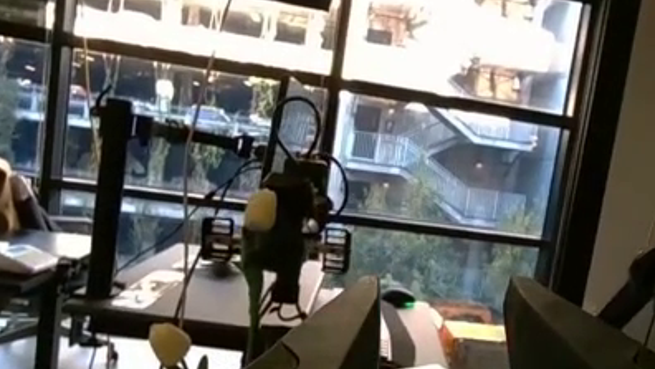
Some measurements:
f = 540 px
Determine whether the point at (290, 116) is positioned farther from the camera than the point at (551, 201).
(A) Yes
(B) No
B

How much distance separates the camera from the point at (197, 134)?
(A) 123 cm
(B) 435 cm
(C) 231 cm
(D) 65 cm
A

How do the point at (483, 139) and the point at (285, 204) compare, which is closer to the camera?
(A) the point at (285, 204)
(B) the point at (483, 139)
A

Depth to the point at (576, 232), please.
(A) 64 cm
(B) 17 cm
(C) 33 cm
A

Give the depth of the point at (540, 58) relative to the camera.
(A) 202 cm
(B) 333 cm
B

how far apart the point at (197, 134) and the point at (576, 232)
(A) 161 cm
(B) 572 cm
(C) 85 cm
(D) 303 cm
C

